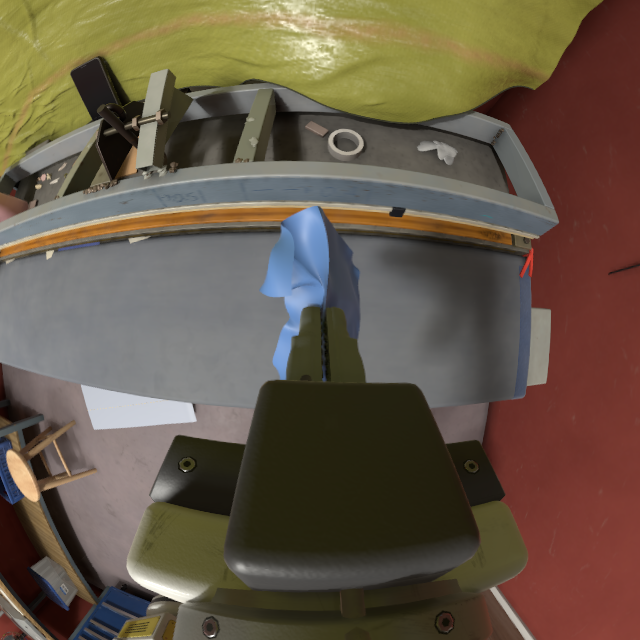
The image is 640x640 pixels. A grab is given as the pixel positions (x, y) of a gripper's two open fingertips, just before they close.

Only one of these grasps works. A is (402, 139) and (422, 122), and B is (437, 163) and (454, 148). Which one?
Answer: B

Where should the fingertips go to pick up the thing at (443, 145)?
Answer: [[439, 165], [440, 140]]

